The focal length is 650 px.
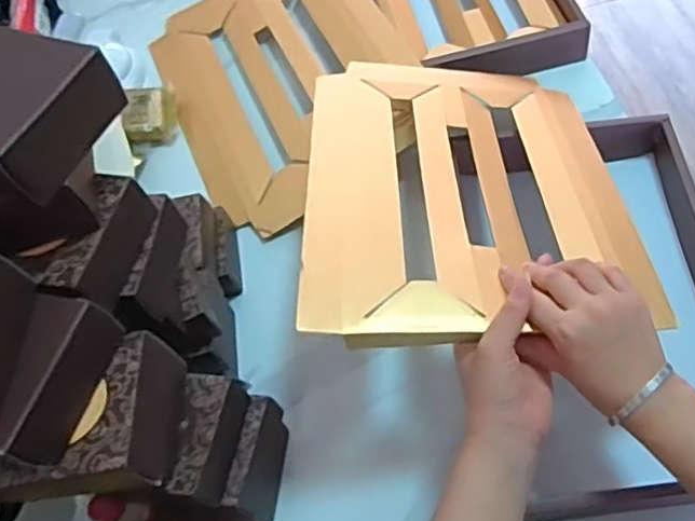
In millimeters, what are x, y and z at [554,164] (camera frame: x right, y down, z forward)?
(206, -97, 617)

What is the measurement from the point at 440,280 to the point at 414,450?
0.180 m

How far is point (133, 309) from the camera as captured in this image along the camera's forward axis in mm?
493

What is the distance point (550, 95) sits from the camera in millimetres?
718

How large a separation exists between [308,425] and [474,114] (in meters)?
0.354

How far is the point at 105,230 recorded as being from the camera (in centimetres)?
46.4

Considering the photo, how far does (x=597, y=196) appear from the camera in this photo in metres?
0.576

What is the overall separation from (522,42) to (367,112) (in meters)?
0.243

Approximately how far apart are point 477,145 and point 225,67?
15.93 inches

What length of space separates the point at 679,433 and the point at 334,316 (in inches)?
9.87

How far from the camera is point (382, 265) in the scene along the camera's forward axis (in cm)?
51.1

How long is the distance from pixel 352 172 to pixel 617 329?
0.271 meters

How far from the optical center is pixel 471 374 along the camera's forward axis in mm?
473

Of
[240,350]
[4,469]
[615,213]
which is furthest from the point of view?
[240,350]

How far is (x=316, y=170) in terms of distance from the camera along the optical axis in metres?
0.587

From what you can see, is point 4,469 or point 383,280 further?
point 383,280

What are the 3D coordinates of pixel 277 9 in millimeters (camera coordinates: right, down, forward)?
(-88, -343, 896)

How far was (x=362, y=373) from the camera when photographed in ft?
2.113

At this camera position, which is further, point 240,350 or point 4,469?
point 240,350

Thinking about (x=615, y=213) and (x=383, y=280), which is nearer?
(x=383, y=280)

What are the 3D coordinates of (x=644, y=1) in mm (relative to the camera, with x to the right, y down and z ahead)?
(910, -801, 1812)

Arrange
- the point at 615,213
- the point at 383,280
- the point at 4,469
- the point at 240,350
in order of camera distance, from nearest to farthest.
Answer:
the point at 4,469 < the point at 383,280 < the point at 615,213 < the point at 240,350

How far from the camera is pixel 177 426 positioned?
521 millimetres
